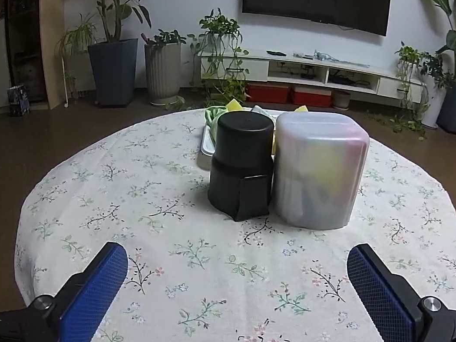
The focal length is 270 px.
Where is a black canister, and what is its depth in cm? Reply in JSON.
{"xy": [241, 161], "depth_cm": 31.0}
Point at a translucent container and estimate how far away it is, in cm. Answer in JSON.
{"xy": [321, 148], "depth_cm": 27.4}
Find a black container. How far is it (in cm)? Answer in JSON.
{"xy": [113, 61], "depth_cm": 174.1}
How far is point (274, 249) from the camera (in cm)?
29.3
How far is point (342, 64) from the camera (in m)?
1.950
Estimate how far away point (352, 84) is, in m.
2.063
